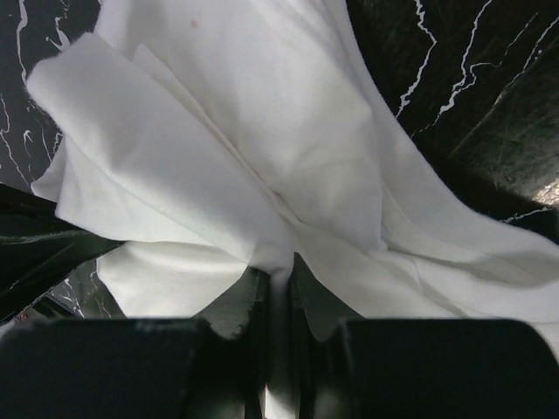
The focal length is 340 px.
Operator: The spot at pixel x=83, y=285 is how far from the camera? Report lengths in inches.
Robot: The camera is 14 inches from the spot at pixel x=83, y=285.
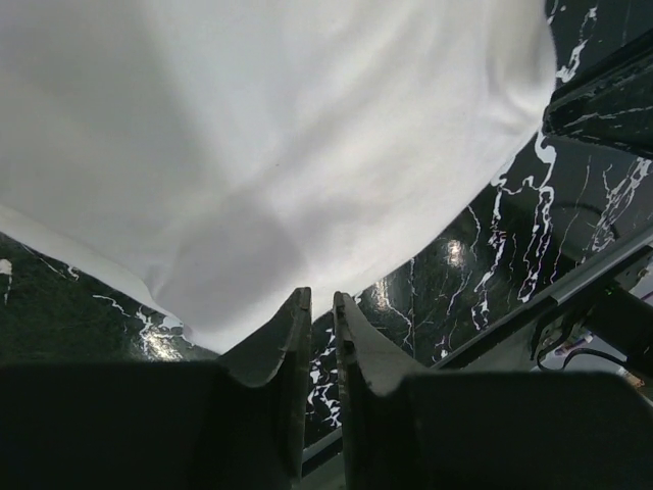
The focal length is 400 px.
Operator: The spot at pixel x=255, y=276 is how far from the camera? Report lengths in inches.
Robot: The camera is 7 inches from the spot at pixel x=255, y=276.
